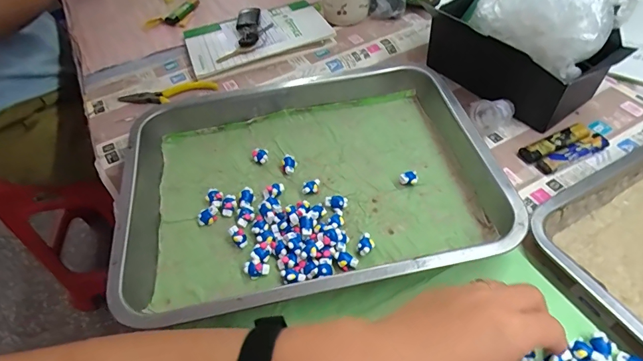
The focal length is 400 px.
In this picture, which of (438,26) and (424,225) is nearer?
(424,225)

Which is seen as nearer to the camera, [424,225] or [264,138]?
[424,225]

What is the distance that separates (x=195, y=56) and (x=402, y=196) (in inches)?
14.12

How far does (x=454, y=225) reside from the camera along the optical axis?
37.6 centimetres

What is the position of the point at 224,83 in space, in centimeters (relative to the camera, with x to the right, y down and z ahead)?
(-12.8, -12.8, 52.3)

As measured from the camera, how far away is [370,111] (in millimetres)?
483

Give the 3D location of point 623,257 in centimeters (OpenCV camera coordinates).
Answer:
(26.1, 6.7, 34.2)

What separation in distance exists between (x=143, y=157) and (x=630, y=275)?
0.47 metres

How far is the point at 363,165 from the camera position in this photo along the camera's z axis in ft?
1.42

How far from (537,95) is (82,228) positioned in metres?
1.59

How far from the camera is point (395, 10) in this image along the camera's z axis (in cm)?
56.5

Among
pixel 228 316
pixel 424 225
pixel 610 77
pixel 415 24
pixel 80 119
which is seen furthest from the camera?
pixel 80 119

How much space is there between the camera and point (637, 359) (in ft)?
0.93

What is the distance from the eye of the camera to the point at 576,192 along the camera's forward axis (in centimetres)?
36.8

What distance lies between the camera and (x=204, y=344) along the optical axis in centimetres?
26.2

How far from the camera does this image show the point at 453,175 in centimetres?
41.0

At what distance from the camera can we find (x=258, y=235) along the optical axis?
0.38 meters

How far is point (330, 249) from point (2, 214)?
97.5 centimetres

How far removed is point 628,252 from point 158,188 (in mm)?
453

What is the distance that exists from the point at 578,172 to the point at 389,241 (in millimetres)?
217

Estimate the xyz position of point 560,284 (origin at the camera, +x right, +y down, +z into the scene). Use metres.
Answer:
(0.201, 0.087, 0.332)

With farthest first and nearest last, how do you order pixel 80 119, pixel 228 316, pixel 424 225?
pixel 80 119 → pixel 424 225 → pixel 228 316

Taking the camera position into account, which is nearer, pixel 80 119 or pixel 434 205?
pixel 434 205
